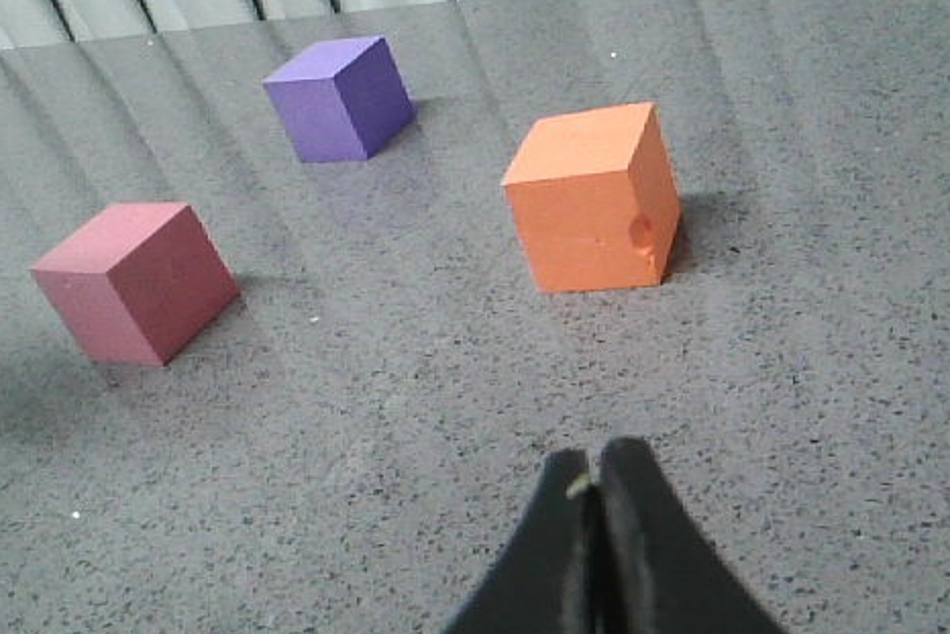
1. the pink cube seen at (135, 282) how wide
8.2 centimeters
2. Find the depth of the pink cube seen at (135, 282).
48.0 centimeters
